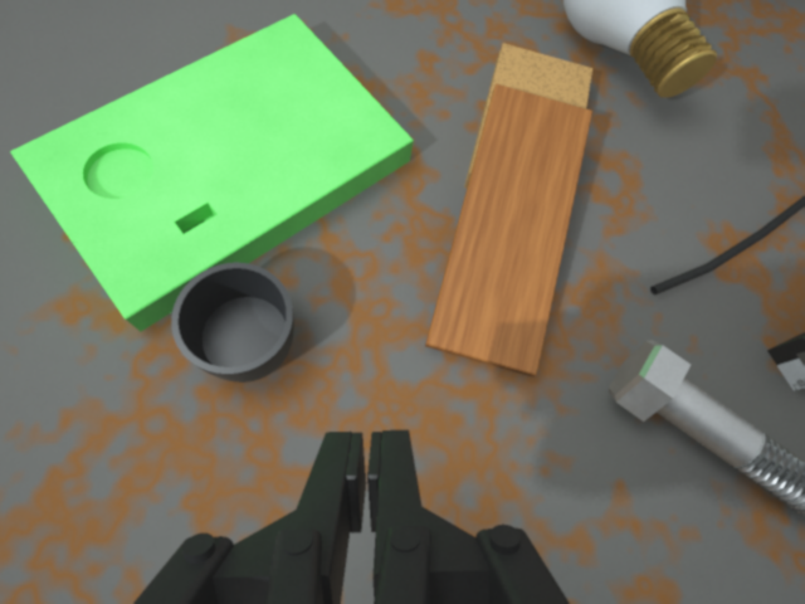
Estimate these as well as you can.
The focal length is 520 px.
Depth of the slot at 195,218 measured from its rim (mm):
9
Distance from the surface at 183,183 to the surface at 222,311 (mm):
50
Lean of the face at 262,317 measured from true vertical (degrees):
90
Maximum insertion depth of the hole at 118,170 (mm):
4
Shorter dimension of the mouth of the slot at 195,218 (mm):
6
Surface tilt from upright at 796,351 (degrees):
0
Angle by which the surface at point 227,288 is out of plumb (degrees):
6
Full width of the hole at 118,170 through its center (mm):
24
